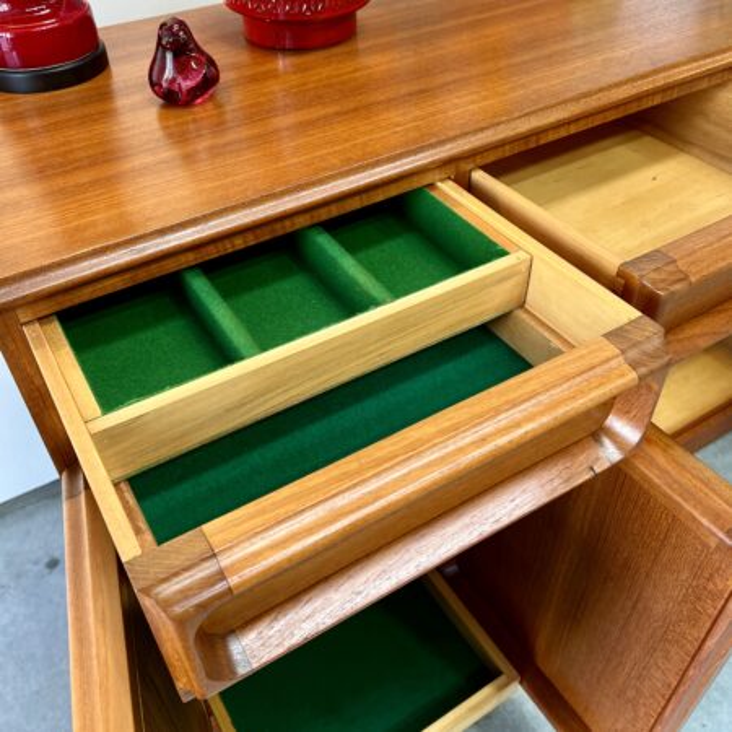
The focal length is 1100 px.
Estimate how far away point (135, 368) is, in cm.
91.4
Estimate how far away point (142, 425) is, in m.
0.841
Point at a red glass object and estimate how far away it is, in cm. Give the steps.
Position in the image: (181, 67)
Opposite edges: (166, 20), (192, 103)
Size in the image = √((192 − 166)² + (103 − 20)²) = 87 px
Physical size ≈ 8.1 cm
Depth = focal length × physical size / size in the image = 1100 × 8.1 / 87 = 102.4 cm
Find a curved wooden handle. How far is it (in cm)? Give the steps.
Position in the image: (386, 498)
Opposite edges: (152, 620), (664, 352)
Size in the image = √((664 − 152)² + (620 − 352)²) = 578 px
Physical size ≈ 41.9 cm
Depth = focal length × physical size / size in the image = 1100 × 41.9 / 578 = 79.7 cm
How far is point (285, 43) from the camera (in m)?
1.141
